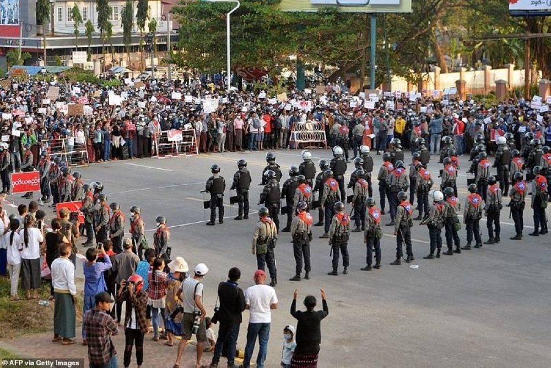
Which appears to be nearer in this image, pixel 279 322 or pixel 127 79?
pixel 279 322

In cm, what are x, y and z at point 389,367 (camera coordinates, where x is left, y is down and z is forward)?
(-160, 256, 1360)

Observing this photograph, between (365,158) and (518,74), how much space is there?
4488 cm

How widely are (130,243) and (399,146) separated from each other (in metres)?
13.4

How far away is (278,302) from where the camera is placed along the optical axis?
17.1m

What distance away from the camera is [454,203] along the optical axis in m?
20.5

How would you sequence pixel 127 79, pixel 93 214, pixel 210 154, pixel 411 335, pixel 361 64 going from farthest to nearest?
pixel 127 79
pixel 361 64
pixel 210 154
pixel 93 214
pixel 411 335

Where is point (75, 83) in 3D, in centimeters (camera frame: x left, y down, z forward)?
(1245, -625, 6075)

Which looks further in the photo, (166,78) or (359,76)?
(166,78)

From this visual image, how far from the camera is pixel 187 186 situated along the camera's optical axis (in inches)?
1158

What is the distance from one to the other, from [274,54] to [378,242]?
112 feet

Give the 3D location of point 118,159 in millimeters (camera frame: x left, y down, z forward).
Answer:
(5563, -857, 34469)

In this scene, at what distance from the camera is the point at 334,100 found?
4441cm

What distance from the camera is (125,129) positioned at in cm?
3428

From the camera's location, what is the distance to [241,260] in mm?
20312

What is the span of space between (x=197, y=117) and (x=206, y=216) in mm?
11635

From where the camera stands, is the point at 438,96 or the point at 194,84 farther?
the point at 194,84

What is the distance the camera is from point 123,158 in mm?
34594

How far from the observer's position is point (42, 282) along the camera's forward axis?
56.7 feet

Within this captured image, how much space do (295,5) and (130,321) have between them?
37178mm

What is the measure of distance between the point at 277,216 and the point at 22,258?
8091mm

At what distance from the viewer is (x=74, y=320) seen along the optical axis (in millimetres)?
14375

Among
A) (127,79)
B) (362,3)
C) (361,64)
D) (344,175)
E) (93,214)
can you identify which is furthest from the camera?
(127,79)
